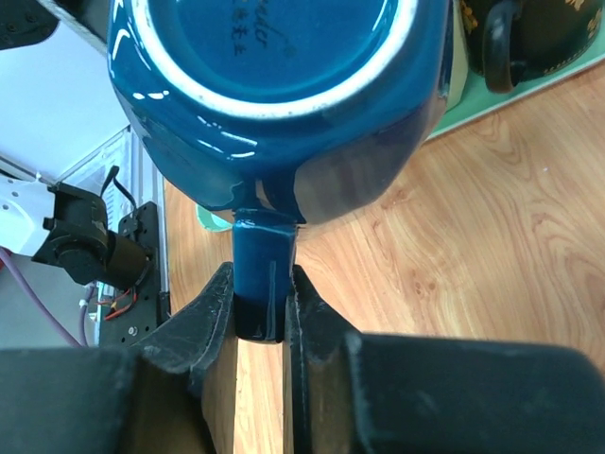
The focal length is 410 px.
Prompt: Tell me the distance between point (153, 301) and point (219, 342).
[A] 43.1 cm [B] 92.1 cm [C] 63.0 cm [D] 29.5 cm
Response: A

Prompt: depth of point (291, 22)
[A] 7.1 cm [B] 15.4 cm [C] 33.5 cm
Response: A

Prompt: Which is the more distant of point (153, 301) and point (543, 34)?
[A] point (543, 34) [B] point (153, 301)
Response: B

Prompt: 4 cm — is point (198, 77) closer than that to the camera?
[A] Yes [B] No
Response: B

Prompt: Give me the direct distance from point (543, 34) to point (257, 203).
[A] 33.8 cm [B] 16.8 cm
Response: A

Prompt: How far does the camera sit from point (274, 302)?
[A] 10.8 cm [B] 5.0 cm [C] 2.3 cm
Response: A

